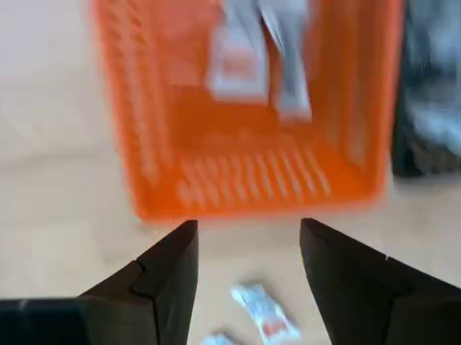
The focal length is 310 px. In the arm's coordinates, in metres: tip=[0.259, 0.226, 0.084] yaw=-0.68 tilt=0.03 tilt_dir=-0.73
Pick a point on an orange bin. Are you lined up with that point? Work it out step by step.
Orange bin: pixel (244, 114)
Where the gripper would land: (235, 177)
Offset right in the picture ≈ 0.006 m
Offset up in the picture ≈ 0.027 m
Picture right, in the arm's axes = (cos(yaw), sin(yaw)) = (cos(-0.68), sin(-0.68)) = (0.778, -0.629)
Picture up, in the arm's axes = (-sin(yaw), cos(yaw)) = (0.629, 0.778)
Move = offset right × picture right + offset up × picture up = 0.006 × (0.778, -0.629) + 0.027 × (0.629, 0.778) = (0.022, 0.017) m
Goal = tip + move = (0.259, 0.226) + (0.022, 0.017) = (0.281, 0.243) m
Distance to move = √(0.022² + 0.017²) = 0.028 m
Lined up (within 0.02 m)? 0.028 ≥ 0.02, so no
